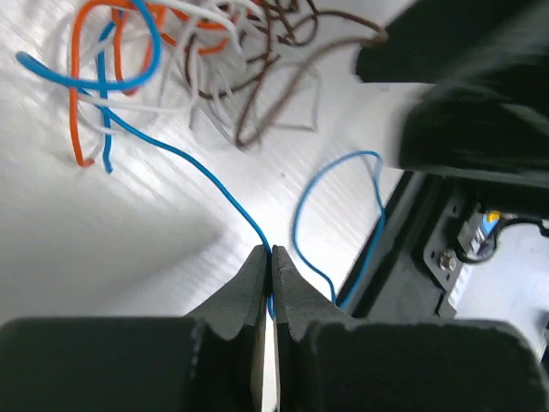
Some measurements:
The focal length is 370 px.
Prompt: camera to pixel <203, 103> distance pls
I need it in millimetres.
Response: 138

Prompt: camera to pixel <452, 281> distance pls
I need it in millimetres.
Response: 298

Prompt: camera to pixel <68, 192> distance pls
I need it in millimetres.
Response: 114

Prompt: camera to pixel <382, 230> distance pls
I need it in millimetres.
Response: 237

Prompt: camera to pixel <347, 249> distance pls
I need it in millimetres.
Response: 213

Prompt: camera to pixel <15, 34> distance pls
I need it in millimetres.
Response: 98

